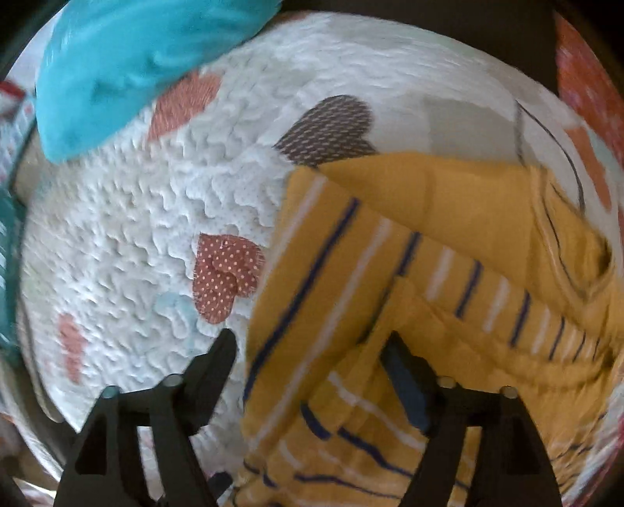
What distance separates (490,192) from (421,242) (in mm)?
59

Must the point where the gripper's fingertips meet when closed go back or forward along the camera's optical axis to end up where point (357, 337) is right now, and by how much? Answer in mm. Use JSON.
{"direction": "back", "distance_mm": 20}

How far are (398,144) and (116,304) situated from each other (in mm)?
254

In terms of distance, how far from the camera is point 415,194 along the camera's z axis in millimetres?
111

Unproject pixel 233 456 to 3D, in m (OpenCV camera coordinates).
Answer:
(-0.055, 0.139, 0.131)

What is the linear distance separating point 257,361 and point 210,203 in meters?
0.11

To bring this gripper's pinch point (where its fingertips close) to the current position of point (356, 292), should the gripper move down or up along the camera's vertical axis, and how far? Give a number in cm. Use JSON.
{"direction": "up", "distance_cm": 2.6}

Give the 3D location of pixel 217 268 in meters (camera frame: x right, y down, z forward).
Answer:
(-0.058, 0.000, 0.147)

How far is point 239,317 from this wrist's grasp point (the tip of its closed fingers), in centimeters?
4.6

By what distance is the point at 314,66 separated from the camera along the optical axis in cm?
14.2

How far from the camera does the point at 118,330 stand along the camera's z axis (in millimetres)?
157

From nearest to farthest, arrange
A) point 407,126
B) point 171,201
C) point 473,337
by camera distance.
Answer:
point 473,337, point 407,126, point 171,201

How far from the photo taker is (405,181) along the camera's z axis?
112 mm

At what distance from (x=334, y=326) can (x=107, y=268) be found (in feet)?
0.67

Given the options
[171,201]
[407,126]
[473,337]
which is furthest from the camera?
[171,201]

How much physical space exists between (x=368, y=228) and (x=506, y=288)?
0.08 m

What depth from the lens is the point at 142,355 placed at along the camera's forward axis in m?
0.15

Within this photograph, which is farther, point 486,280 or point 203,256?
point 203,256

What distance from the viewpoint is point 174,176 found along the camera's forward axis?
0.16 meters

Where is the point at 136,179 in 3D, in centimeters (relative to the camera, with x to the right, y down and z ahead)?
(-15.4, -8.0, 16.4)

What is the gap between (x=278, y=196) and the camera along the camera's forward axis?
0.467 feet

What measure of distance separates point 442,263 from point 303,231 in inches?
2.82

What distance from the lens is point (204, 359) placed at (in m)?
0.08

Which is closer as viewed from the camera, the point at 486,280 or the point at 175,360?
the point at 486,280

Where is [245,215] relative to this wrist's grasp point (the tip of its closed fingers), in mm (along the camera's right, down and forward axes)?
(-41, -70, 17)

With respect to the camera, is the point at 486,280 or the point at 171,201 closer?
the point at 486,280

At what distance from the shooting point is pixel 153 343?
0.15 metres
